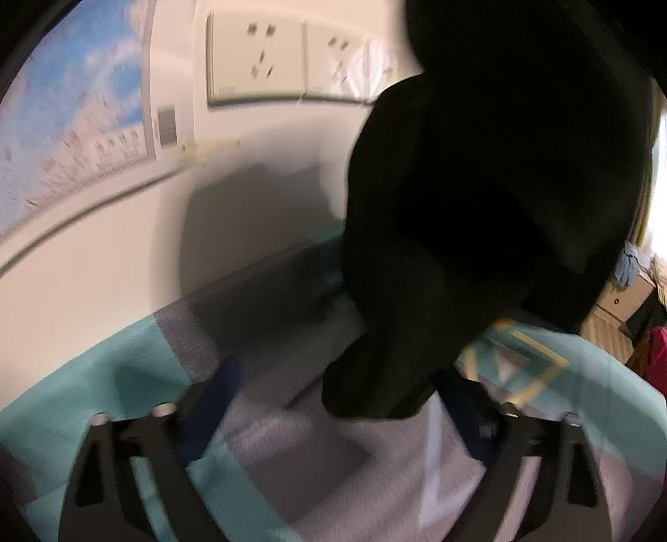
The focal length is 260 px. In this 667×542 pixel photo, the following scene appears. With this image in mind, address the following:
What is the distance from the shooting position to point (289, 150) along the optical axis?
186 millimetres

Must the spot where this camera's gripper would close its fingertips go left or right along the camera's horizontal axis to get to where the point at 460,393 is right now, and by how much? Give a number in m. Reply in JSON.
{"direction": "right", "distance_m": 0.047}

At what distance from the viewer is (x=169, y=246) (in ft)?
0.480

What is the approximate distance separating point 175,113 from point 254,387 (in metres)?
0.188

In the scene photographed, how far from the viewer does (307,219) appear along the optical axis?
23.0cm

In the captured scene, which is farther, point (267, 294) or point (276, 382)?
point (267, 294)

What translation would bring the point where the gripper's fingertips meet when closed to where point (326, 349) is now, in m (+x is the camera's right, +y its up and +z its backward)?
(-0.007, -0.012, -0.050)

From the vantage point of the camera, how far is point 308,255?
0.228m

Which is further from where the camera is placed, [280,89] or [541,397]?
[280,89]

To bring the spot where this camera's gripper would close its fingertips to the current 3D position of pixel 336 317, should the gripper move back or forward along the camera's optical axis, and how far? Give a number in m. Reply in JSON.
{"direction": "forward", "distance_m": 0.079}

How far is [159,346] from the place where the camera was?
5.61 inches

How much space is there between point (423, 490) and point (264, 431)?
9.4 cm

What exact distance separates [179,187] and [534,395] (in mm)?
288

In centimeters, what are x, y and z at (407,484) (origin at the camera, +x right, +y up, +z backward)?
(3.7, -10.4, -9.9)

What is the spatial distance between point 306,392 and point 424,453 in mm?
81

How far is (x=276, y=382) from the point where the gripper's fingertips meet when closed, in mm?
54

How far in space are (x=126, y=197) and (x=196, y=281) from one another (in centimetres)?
8.3

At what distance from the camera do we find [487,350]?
0.168 meters

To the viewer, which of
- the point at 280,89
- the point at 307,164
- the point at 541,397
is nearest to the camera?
the point at 541,397

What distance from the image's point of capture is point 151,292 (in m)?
0.145

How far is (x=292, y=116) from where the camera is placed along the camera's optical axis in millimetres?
173

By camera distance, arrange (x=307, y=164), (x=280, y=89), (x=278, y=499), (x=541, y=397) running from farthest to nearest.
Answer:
(x=307, y=164)
(x=280, y=89)
(x=541, y=397)
(x=278, y=499)

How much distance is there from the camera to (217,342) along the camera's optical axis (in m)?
0.170

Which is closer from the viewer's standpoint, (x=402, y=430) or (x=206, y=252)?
(x=402, y=430)

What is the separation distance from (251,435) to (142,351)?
0.096m

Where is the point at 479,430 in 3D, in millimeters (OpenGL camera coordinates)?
(49, -50, -66)

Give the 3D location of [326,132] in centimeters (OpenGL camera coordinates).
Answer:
(-1.0, 14.0, -20.3)
